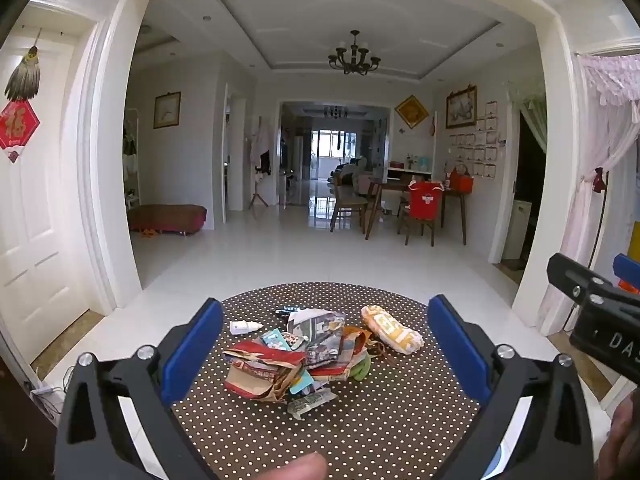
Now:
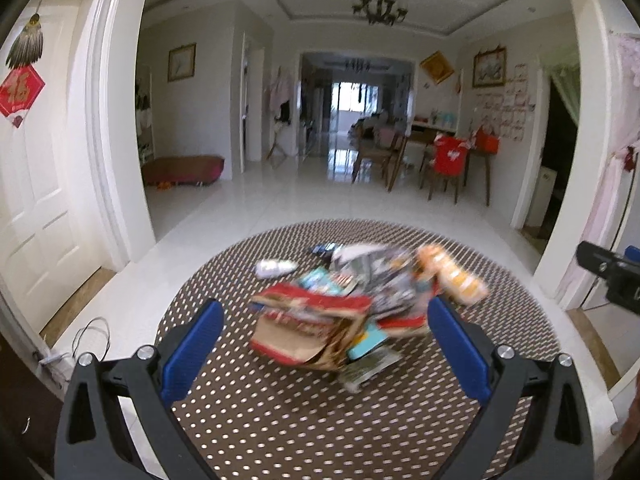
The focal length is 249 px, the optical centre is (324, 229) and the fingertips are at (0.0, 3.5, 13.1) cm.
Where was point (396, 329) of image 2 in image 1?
[322, 376]
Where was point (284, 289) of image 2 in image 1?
[248, 345]
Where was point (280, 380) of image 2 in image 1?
[246, 409]
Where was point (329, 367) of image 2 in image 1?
[276, 400]
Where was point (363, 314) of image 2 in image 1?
[298, 365]
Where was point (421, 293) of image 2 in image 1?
[345, 350]
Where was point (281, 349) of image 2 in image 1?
[244, 387]
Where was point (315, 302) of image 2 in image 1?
[268, 356]
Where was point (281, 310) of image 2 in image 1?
[243, 361]
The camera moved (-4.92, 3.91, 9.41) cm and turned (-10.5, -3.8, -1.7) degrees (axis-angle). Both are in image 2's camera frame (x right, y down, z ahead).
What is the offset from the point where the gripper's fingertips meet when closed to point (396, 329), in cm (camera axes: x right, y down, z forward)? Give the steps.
In image 1: (322, 376)
Lens distortion: too large to triangulate
Estimated depth ≈ 20.9 cm
Right of the camera ≈ 6.6 cm
Down from the camera ≈ 9.2 cm
From the fingertips = (right, down, depth) − fingertips = (6.6, 9.2, 20.9) − (0.0, 3.5, 13.1) = (6.6, 5.7, 7.8) cm
Between the fingers? no
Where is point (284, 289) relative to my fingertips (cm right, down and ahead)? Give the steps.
In image 1: (248, 345)
Lens distortion: too large to triangulate
Estimated depth ≈ 25.6 cm
Right of the camera ≈ -4.2 cm
Down from the camera ≈ 6.3 cm
From the fingertips = (right, down, depth) − fingertips = (-4.2, 6.3, 25.6) − (0.0, 3.5, 13.1) = (-4.2, 2.8, 12.5) cm
Between the fingers? no
